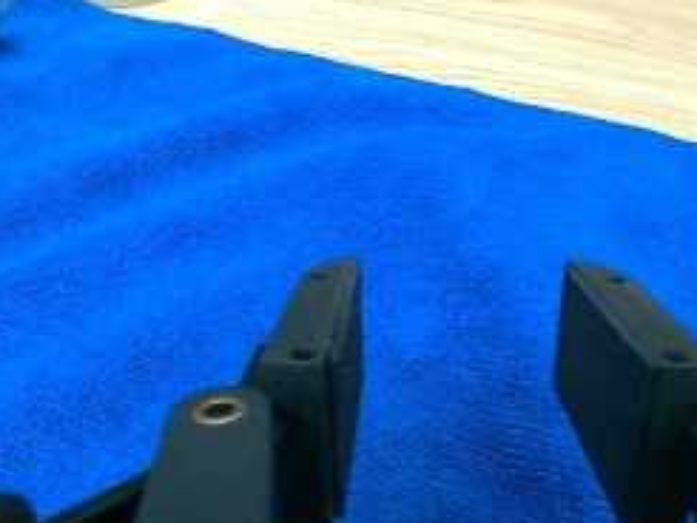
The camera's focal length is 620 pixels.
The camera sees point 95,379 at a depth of 0.159 meters.
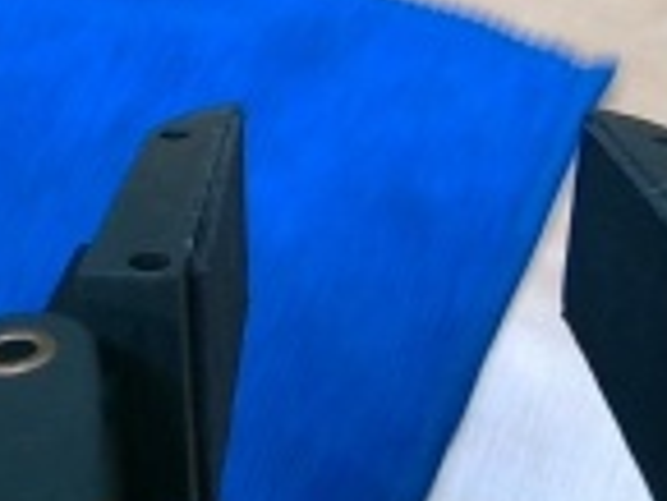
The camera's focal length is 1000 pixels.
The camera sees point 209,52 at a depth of 0.185 meters.
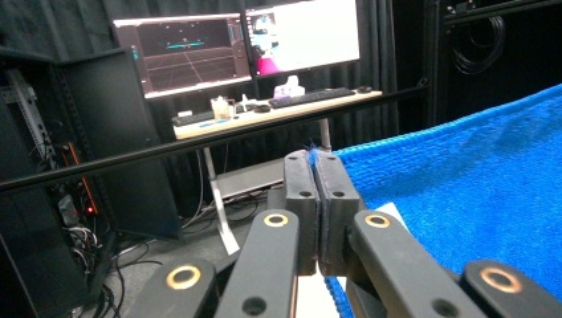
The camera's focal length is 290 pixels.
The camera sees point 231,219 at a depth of 1.936 meters.
